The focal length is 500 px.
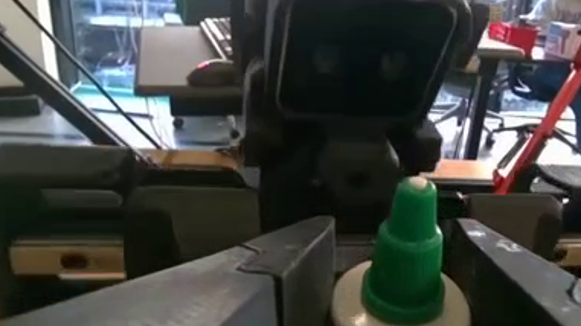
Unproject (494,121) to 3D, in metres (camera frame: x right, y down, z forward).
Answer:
(1.356, -0.278, 3.121)

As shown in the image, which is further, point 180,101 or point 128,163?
point 180,101

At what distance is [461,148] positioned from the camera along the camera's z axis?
2.66m

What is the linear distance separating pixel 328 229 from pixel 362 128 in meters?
0.06

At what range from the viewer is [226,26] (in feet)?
4.06

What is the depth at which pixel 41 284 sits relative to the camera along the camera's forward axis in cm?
13.3

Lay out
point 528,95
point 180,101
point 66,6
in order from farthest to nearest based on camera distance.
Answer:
point 66,6 > point 528,95 > point 180,101

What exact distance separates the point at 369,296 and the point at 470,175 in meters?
0.67

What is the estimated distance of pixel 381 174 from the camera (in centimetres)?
14.6

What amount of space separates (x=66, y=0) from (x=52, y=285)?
382.7 centimetres

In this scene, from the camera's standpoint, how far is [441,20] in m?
0.12

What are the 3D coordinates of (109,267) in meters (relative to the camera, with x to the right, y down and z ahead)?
(-0.043, 0.025, 0.126)

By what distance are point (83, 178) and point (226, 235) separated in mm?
36

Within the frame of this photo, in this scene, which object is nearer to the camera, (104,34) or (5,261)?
(5,261)

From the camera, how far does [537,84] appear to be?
289.3cm

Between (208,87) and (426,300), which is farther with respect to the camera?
(208,87)

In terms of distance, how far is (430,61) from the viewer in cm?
13.5

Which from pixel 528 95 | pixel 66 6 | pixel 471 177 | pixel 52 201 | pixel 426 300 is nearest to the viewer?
pixel 426 300

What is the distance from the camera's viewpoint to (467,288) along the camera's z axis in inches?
3.46

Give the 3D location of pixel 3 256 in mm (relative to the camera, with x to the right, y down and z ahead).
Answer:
(-70, 23, 132)

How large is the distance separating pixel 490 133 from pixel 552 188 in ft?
10.07

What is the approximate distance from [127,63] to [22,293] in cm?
372.3

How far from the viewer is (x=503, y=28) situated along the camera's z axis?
2.07m
